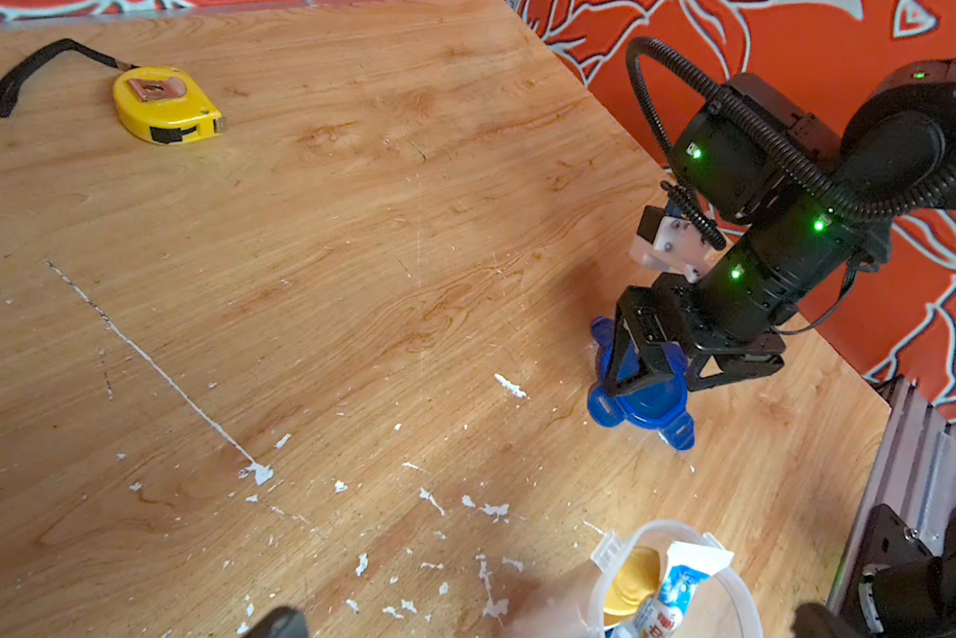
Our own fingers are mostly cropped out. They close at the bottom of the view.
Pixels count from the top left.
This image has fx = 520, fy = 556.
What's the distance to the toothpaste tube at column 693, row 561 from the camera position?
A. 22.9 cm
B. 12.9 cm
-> A
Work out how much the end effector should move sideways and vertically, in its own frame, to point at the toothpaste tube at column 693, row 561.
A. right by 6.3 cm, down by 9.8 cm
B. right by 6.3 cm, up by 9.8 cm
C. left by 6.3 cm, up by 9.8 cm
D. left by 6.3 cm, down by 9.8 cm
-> A
